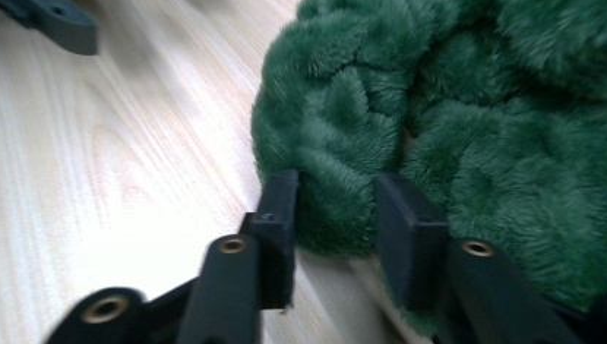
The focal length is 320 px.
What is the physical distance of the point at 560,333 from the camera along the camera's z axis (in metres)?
0.047

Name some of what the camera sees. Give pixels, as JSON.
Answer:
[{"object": "crumpled dark green plush cloth", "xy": [464, 114]}]

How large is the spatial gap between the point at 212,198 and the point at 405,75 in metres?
0.088

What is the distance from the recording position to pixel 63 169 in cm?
14.7

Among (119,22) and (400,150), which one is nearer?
(400,150)

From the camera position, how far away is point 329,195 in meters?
0.097

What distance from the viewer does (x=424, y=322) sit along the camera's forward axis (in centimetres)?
7.8

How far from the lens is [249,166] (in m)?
0.135

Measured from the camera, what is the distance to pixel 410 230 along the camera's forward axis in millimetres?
69

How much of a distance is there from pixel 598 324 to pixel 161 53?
202 mm

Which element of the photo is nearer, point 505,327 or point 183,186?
point 505,327

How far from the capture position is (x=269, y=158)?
0.363ft

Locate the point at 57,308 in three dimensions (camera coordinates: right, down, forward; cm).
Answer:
(-9.0, 5.0, 11.6)

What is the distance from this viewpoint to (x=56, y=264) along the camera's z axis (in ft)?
0.408

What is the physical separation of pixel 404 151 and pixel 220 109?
0.289 feet

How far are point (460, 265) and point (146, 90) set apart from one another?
0.165m

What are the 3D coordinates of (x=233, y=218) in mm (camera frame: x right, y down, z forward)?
(-27, 18, 124)
